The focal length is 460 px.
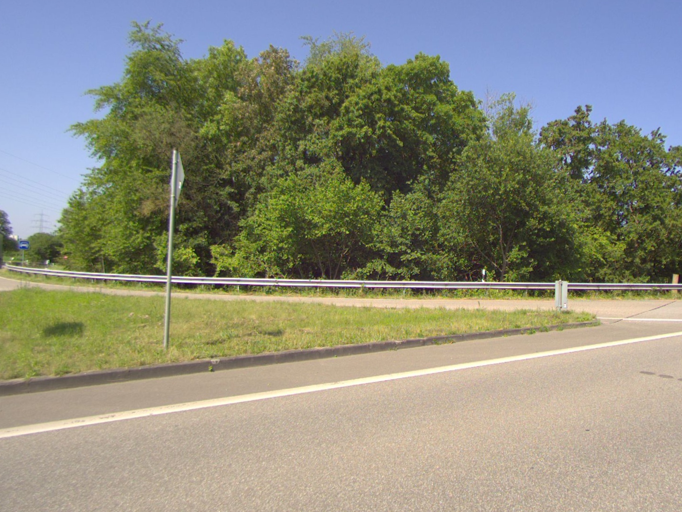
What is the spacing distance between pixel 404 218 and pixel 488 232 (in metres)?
6.36

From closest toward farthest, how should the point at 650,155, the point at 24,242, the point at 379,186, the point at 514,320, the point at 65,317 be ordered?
the point at 65,317
the point at 514,320
the point at 379,186
the point at 24,242
the point at 650,155

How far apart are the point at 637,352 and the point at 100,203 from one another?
36.6 metres

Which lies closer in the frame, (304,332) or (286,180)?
(304,332)

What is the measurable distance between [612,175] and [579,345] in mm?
37622

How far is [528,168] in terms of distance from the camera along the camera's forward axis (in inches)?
1024

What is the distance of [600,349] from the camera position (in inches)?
307

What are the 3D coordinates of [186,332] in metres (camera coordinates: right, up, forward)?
(-2.62, -1.25, 8.15)

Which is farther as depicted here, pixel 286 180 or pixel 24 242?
pixel 24 242

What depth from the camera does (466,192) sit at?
25322mm

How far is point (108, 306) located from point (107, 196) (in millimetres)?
23718

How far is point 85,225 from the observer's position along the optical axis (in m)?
41.3

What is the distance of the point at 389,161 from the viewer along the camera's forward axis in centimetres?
3224

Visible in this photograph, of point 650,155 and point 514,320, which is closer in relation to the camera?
point 514,320

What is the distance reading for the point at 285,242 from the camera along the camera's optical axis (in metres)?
27.0

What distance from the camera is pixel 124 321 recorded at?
9.35m

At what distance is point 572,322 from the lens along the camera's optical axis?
1122 cm

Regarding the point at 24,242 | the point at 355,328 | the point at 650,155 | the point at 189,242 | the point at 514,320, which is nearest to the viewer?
the point at 355,328

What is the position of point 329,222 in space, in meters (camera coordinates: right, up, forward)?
(-0.60, 1.90, 26.90)

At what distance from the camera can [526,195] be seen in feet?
78.4

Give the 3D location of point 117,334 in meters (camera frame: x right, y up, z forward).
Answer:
(-3.55, -1.20, 7.71)

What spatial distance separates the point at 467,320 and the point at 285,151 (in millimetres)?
26521

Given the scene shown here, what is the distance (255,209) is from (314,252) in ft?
21.4
